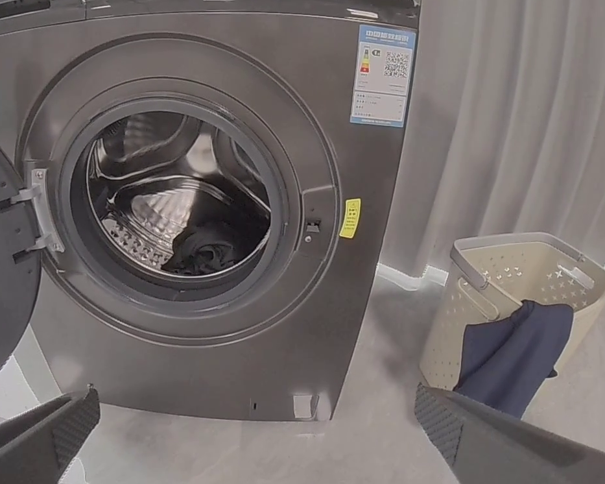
**Question:** Please tell me whether the spot at [113, 224] or the spot at [171, 372] is farther from the camera.
**Answer:** The spot at [113, 224]

**Question:** Along the viewing direction, how far away is the spot at [473, 286]?
**Answer:** 24.3 inches

**Question:** Tell me the distance between the spot at [438, 265] and the spot at [153, 274].
**Answer:** 39.1 inches

**Question:** What's the z-distance of the spot at [153, 274] from the camera?
**Answer:** 20.9 inches

**Question:** What is the distance between the camera and the spot at [93, 32]?
**Answer:** 11.3 inches

